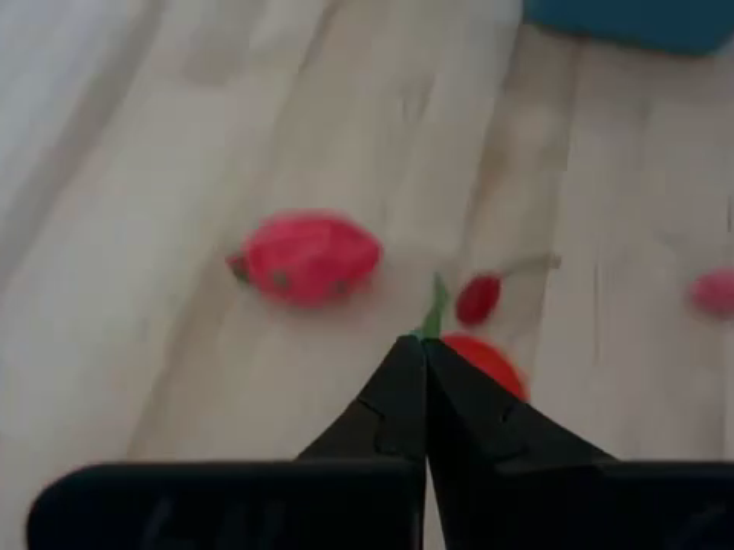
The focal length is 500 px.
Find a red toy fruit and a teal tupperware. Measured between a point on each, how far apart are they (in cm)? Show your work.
Red toy fruit: at (308, 257), depth ≈ 23.5 cm
Teal tupperware: at (672, 25), depth ≈ 31.5 cm
Difference in the image plane ≈ 27.1 cm
Depth difference = 31.5 - 23.5 = 8.0 cm
Straight-line distance = √(difference in the image plane² + depth difference²) = √(27.1² + 8.0²) = 28.3 cm
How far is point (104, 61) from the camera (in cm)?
35.6
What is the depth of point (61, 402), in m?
0.256
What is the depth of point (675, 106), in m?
0.321
